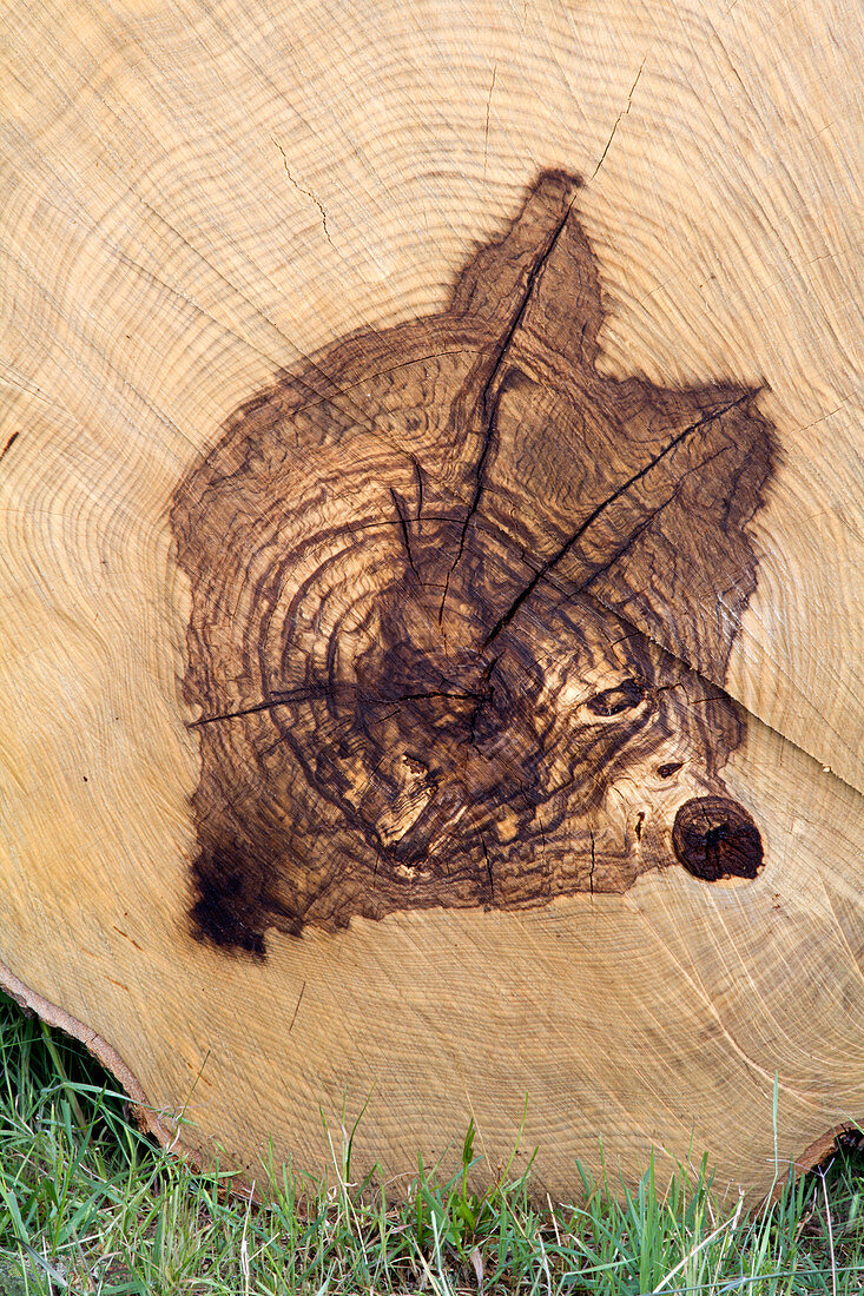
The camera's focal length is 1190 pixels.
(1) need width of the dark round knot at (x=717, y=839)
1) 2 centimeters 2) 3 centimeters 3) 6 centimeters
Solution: 3
